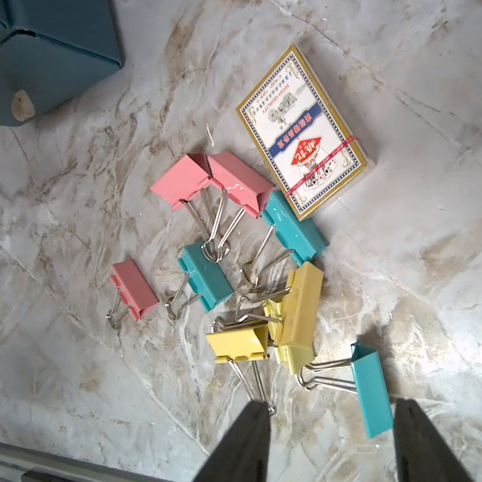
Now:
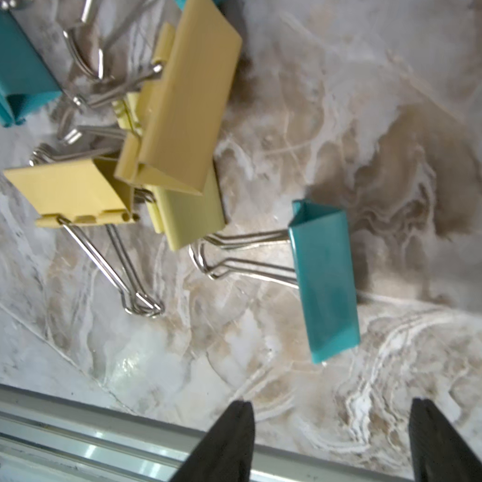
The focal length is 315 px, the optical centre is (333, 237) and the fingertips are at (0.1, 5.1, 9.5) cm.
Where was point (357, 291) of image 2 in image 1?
[389, 394]
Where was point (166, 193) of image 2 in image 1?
[292, 346]
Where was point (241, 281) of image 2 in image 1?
[324, 390]
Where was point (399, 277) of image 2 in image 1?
[413, 385]
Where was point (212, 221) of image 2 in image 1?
[310, 357]
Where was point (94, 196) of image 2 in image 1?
[249, 346]
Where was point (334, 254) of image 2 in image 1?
[374, 374]
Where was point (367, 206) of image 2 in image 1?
[390, 345]
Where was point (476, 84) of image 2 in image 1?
[431, 288]
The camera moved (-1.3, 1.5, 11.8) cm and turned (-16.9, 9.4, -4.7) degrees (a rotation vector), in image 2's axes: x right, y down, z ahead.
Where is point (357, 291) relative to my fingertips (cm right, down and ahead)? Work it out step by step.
In image 1: (389, 394)
Lens distortion: small, but non-square pixels can throw off triangulation
Depth ~ 13.0 cm
Right of the camera = (x - centre x) * depth / focal length = (357 - 333) * 13.0 / 315 = 1.0 cm
Down from the camera = (y - centre y) * depth / focal length = (291 - 237) * 13.0 / 315 = 2.2 cm
From the fingertips = (right, down, depth) - fingertips = (1.0, 2.2, 13.0) - (0.1, 5.1, 9.5) = (0.9, -2.9, 3.5) cm
Would the fingertips close on that exact spot? no
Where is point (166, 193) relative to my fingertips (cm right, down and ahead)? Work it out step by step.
In image 1: (292, 346)
Lens distortion: small
Without the rotation = (292, 346) rotated by (16.9, -9.4, 4.7) degrees = (236, 245)
Shift in x = 236 - 166 = 70 px
Pixels from centre = 236 - 333 = -97 px
Depth = (focal length * move right - pixels from centre * move ahead) / shift = (315 * (-1.3) - (-97) * 11.8) / 70 = (-409.5 - (-1144.6)) / 70 = 735.1 / 70 = 10.5 cm
Right of the camera ~ -5.6 cm
Down from the camera ~ -1.3 cm
From the fingertips = (right, down, depth) - fingertips = (-5.6, -1.3, 10.5) - (0.1, 5.1, 9.5) = (-5.7, -6.4, 1.0) cm
Would the fingertips close on that exact spot? no
